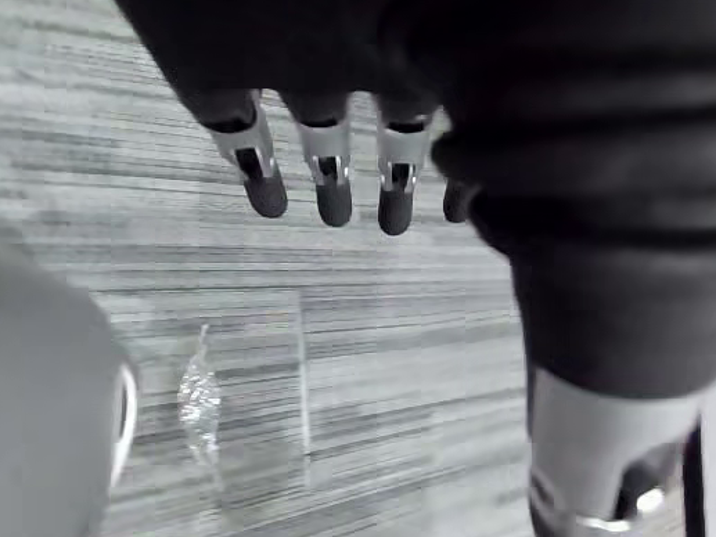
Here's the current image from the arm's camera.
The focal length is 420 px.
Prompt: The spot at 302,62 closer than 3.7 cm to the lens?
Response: No.

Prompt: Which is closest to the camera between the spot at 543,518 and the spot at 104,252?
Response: The spot at 543,518 and the spot at 104,252 differ in depth, and the closer of them is the spot at 543,518.

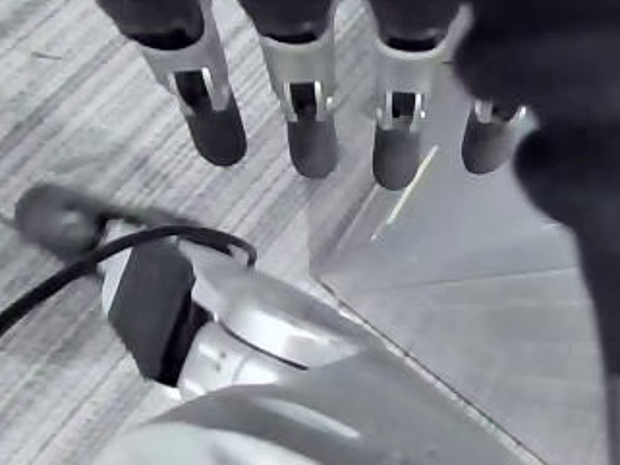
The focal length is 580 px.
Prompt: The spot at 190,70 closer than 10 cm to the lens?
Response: No.

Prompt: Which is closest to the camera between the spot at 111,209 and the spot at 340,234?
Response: The spot at 111,209 and the spot at 340,234 differ in depth, and the closer of them is the spot at 111,209.

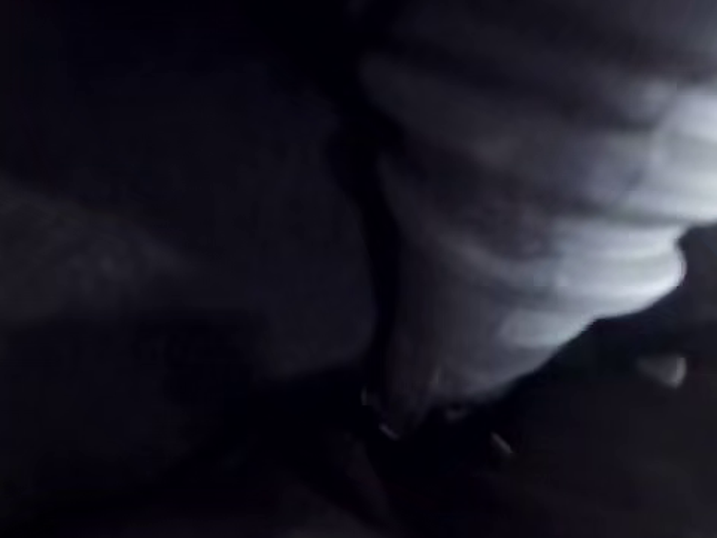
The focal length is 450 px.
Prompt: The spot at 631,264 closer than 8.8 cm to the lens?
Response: Yes.

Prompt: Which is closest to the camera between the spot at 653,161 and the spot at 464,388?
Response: The spot at 653,161 and the spot at 464,388 differ in depth, and the closer of them is the spot at 653,161.

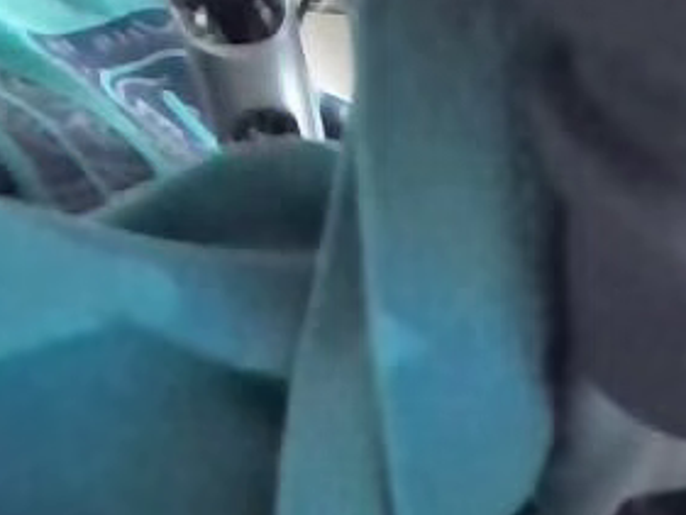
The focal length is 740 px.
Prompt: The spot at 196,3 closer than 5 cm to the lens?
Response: No.

